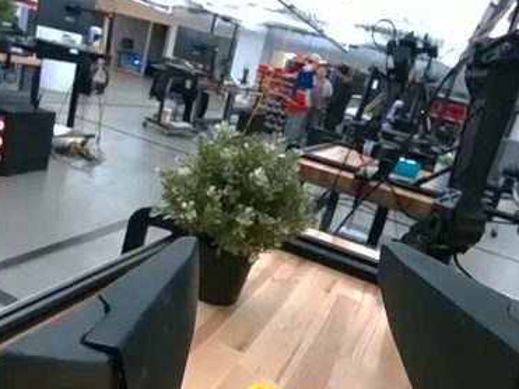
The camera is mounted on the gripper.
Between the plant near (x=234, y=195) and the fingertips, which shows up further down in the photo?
the fingertips

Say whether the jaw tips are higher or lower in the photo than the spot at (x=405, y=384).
higher

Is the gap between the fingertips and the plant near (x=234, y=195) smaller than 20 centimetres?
nope

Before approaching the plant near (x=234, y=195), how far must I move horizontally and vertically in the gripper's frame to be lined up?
left 3.4 centimetres, down 12.6 centimetres

